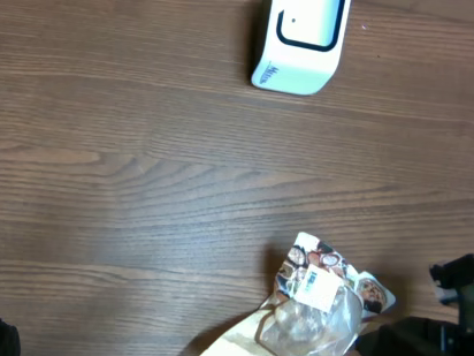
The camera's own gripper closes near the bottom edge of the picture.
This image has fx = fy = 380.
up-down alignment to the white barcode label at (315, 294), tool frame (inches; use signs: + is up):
-7
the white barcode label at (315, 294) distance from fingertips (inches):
13
